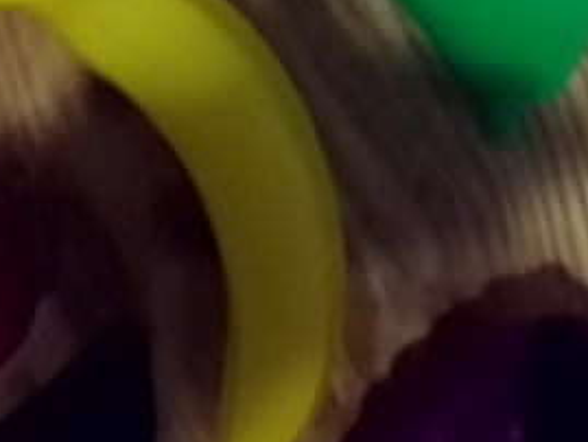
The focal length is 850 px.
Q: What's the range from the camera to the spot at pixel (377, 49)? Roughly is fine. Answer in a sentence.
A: The spot at pixel (377, 49) has a depth from the camera of 22 centimetres.
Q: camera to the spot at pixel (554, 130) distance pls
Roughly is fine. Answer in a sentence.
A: In camera coordinates, the spot at pixel (554, 130) has a depth of 23 centimetres.
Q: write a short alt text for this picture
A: a blurry, dim close-up of several colourful objects on a ridged surface.
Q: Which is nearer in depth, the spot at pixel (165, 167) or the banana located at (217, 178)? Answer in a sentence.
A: Of the spot at pixel (165, 167) and the banana located at (217, 178), the lower depth value goes to the banana located at (217, 178).
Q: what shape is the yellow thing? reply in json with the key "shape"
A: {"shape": "curved"}
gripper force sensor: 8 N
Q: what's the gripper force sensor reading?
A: 8 N
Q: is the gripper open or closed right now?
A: can't tell from this photo
